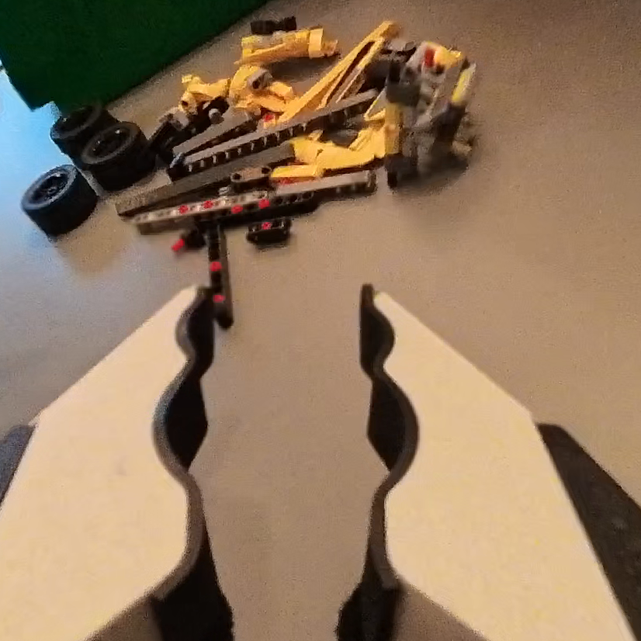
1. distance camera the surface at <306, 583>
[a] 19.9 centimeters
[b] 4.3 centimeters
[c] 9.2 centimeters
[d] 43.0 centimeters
a
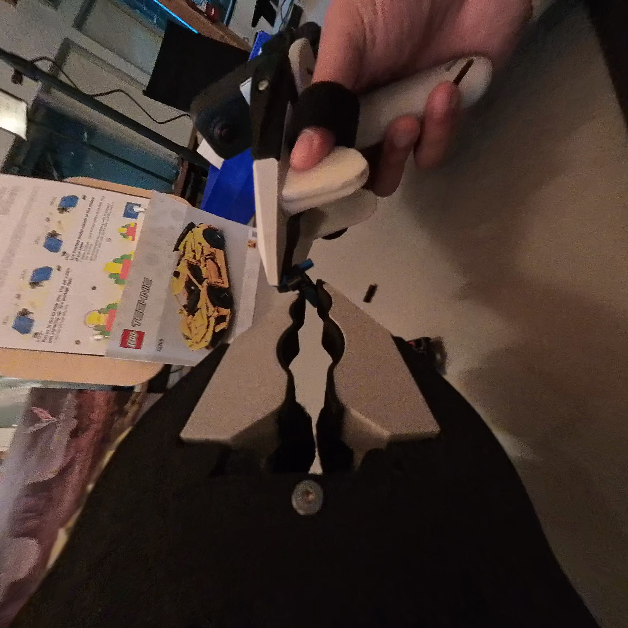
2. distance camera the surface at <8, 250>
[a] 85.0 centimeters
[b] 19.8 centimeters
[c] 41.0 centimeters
c
